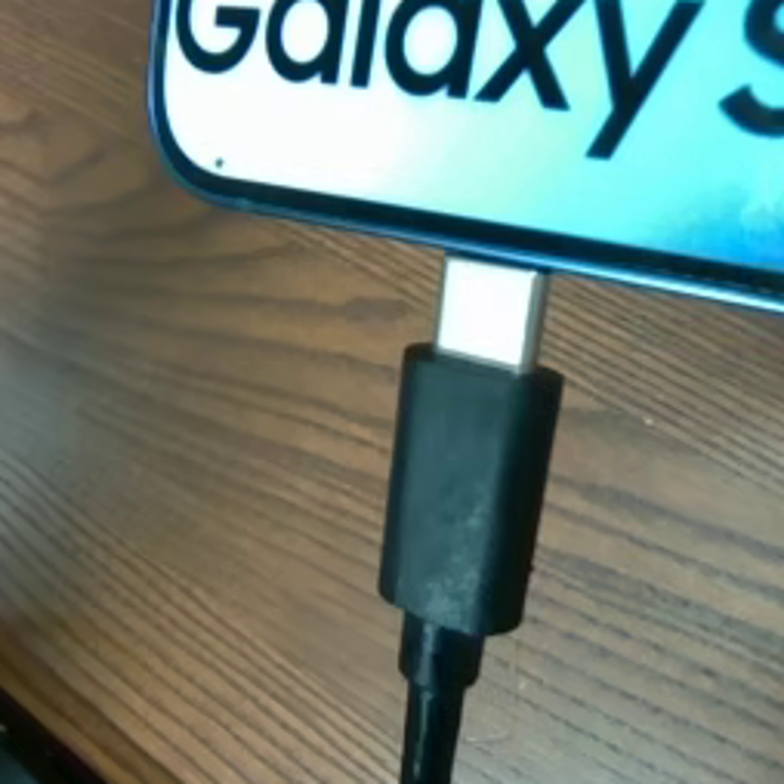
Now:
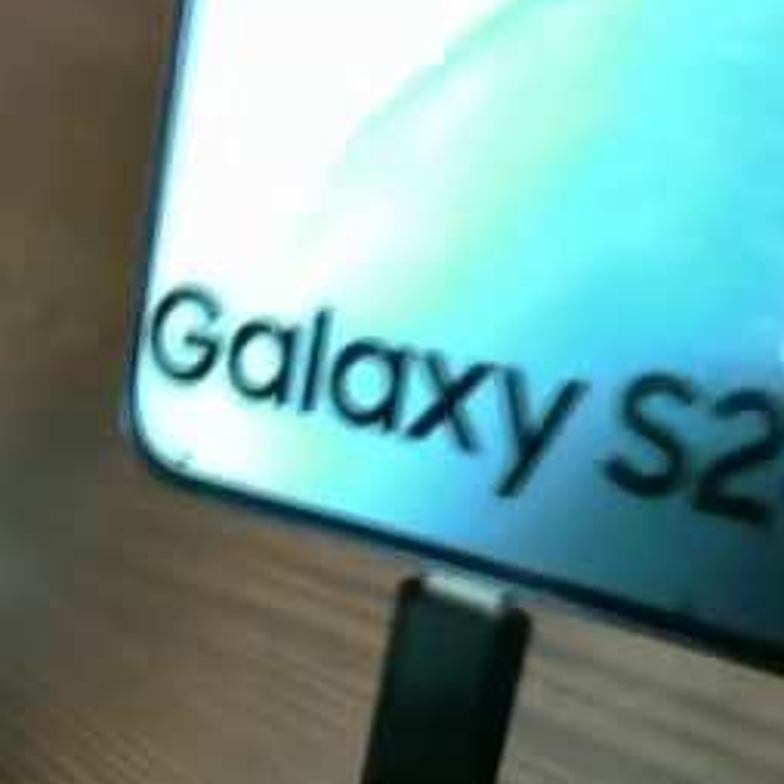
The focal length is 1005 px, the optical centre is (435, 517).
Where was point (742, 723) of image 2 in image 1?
out of view
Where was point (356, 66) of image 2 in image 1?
out of view
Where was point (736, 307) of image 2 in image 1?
out of view
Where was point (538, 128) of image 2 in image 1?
out of view
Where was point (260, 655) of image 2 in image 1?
[318, 507]
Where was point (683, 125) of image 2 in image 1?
out of view
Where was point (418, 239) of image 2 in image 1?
out of view
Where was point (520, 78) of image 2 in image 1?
out of view
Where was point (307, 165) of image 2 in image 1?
out of view
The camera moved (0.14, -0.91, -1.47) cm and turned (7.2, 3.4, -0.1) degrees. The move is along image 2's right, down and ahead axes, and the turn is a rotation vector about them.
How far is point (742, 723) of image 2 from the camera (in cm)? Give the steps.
In image 1: out of view, so can't triangulate
Depth by eye ≈ 26.9 cm
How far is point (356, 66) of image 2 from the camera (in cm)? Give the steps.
In image 1: out of view, so can't triangulate
Depth by eye ≈ 8.0 cm
